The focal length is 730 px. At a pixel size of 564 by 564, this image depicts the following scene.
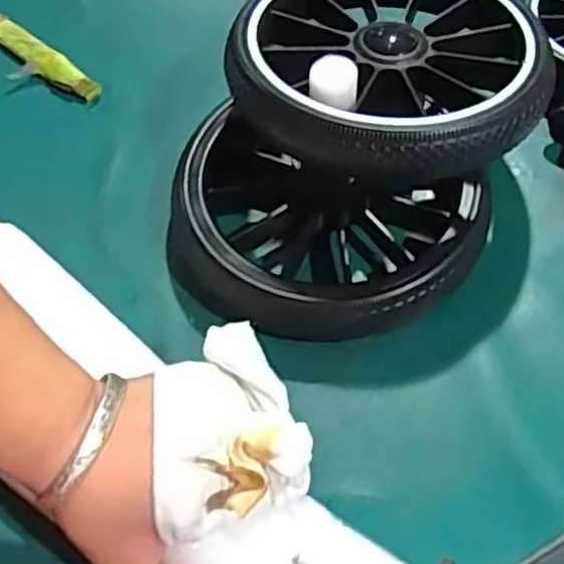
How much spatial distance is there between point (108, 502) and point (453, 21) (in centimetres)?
37.6

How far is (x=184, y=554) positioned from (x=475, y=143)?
272mm

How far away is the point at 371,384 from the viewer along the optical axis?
0.492 m

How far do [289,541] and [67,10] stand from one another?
0.518m

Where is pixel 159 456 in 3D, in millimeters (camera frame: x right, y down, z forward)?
(-57, 81, 390)

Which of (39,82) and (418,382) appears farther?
(39,82)

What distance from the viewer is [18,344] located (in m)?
0.377

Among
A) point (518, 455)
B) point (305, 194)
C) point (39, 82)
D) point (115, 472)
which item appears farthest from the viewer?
point (39, 82)

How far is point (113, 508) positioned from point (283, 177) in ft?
0.806

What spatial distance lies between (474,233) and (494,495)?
168 mm

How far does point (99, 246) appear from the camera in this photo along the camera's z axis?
1.810 feet

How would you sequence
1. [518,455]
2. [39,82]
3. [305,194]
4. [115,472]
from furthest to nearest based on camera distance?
[39,82], [305,194], [518,455], [115,472]

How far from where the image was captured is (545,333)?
0.502m

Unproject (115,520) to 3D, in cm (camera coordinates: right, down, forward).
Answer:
(-7.8, 11.0, 39.5)

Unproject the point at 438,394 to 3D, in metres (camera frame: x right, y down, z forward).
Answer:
(0.102, 0.069, 0.485)

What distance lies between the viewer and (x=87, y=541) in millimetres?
399

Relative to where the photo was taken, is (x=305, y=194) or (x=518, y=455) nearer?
(x=518, y=455)

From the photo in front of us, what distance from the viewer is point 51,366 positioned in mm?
388

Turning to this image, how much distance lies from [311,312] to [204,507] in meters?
0.143

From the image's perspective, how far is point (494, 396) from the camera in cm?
48.1

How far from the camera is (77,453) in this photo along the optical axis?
384 mm

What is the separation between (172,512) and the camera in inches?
15.33
